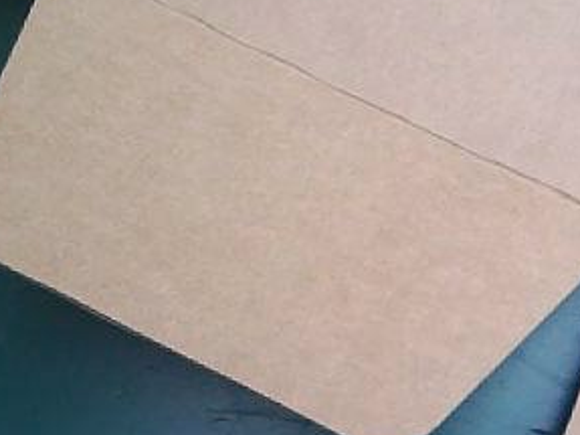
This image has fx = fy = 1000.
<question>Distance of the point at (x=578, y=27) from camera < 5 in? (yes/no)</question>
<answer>no</answer>
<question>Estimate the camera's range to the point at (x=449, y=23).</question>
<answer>11.0 in</answer>
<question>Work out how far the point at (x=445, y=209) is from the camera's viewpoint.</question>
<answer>10.4 in</answer>
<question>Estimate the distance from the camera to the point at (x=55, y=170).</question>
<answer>10.6 in</answer>
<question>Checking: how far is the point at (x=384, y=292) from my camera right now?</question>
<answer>10.2 in</answer>
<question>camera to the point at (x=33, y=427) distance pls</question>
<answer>11.1 in</answer>
